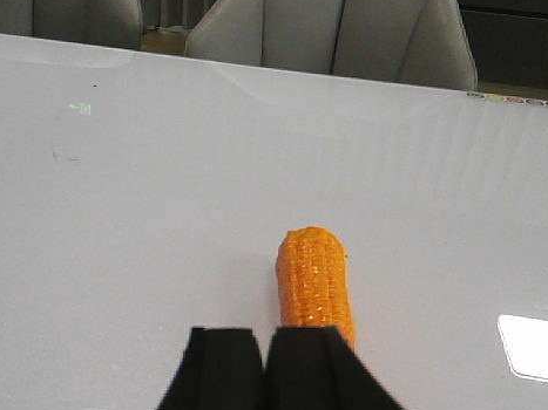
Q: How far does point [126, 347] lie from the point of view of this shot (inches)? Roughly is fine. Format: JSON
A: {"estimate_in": 13}
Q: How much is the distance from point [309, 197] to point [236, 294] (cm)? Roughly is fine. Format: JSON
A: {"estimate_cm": 16}
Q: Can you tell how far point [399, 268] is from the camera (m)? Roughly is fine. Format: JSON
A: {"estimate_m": 0.44}
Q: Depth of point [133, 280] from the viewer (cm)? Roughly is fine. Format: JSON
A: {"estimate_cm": 40}
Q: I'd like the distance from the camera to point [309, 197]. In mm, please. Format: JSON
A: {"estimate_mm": 534}
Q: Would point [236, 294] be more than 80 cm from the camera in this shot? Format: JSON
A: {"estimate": false}
